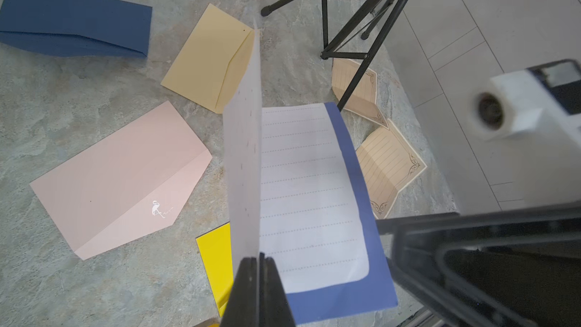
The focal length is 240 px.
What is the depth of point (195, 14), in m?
0.504
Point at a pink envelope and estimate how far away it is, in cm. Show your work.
Location: (115, 194)
Opposite edges: (102, 139), (156, 230)
Size in pixels = √((156 − 102)² + (230 − 139)²) = 106 px
True size ≈ 15.4 cm
Depth = focal length × true size / size in pixels = 240 × 15.4 / 106 = 34.9 cm
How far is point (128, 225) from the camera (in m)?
0.347
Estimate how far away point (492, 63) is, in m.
0.543
